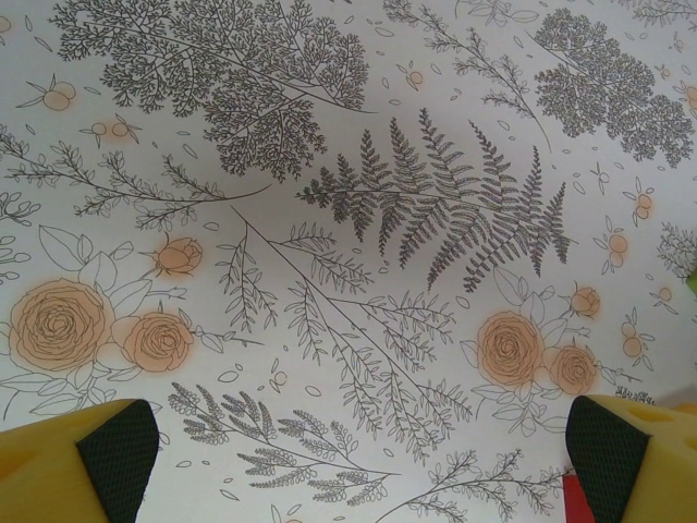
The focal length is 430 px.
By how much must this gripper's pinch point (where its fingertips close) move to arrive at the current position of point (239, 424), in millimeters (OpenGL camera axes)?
(-53, -39, -97)

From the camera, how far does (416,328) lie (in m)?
0.217

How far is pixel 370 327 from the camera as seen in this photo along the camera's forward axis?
21.2cm

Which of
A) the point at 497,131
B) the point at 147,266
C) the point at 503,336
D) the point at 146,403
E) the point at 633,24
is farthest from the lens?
the point at 633,24

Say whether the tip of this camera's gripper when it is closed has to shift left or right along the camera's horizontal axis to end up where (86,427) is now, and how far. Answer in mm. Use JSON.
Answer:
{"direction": "left", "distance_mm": 50}

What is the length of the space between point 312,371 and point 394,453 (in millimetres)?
57

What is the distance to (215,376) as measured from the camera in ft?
0.631

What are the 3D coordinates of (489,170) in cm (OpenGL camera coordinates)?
(7.9, 5.3, -24.3)

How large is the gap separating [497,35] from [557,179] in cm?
9.7

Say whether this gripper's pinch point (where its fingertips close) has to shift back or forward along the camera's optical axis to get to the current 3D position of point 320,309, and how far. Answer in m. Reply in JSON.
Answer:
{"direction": "forward", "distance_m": 0.114}

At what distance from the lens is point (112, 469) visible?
79mm

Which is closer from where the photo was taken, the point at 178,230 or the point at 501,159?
the point at 178,230

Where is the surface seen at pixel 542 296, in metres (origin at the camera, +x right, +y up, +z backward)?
(0.107, -0.019, -0.237)

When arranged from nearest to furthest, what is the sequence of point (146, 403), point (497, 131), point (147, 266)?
point (146, 403), point (147, 266), point (497, 131)

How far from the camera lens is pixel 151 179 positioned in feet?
0.658

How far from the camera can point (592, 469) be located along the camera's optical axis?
0.085 metres

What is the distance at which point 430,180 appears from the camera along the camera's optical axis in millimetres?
233

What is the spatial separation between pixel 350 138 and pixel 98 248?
134 mm

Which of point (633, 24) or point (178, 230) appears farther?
point (633, 24)

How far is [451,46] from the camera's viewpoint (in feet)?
0.826

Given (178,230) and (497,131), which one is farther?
(497,131)

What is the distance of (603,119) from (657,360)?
152mm

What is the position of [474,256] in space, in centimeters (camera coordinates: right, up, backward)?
(6.7, 0.3, -23.2)

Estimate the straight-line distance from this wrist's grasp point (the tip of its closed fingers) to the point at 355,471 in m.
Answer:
0.123

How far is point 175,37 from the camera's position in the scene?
0.705 feet

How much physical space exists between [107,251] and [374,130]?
0.146 metres

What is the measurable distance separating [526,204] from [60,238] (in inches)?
9.42
